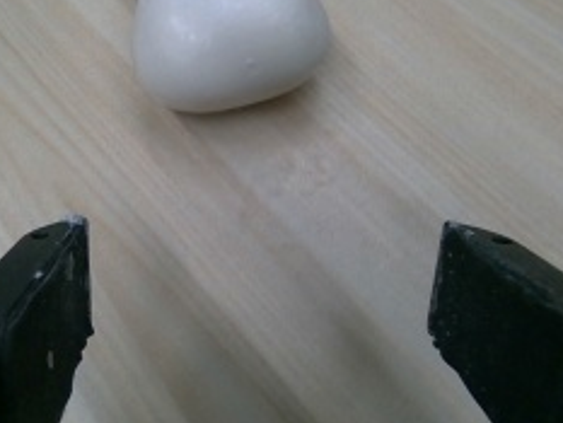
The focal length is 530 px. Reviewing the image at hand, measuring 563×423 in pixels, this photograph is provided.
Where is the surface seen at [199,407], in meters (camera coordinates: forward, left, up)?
(0.124, 0.020, -0.047)

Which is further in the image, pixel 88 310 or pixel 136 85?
pixel 136 85

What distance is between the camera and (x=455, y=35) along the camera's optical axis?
16.4 cm

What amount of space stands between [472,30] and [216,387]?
0.416 ft

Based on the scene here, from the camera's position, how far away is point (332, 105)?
0.153m

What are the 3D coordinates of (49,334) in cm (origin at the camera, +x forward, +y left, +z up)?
(7.2, 3.3, -1.8)

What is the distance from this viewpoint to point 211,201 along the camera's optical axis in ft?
0.461

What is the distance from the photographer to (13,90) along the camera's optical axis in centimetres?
14.7

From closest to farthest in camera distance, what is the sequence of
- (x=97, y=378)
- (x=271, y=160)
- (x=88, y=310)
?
(x=88, y=310) → (x=97, y=378) → (x=271, y=160)

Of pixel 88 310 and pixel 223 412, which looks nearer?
pixel 88 310

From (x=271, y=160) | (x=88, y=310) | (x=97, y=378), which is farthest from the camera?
(x=271, y=160)

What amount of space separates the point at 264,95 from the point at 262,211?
0.030 meters

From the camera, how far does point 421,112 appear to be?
154 mm

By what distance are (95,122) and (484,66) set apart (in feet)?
0.373

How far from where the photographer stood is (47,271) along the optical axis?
7.2 cm

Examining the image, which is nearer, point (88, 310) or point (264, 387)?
point (88, 310)

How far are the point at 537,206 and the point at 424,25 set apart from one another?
62 mm

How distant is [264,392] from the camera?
12.6cm

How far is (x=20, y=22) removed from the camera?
15.5 centimetres

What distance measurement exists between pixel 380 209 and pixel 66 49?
0.104 m

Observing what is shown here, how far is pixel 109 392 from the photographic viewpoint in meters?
0.123

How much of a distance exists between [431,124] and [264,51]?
2.14 inches

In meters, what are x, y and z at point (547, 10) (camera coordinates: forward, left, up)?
(0.169, -0.079, 0.060)
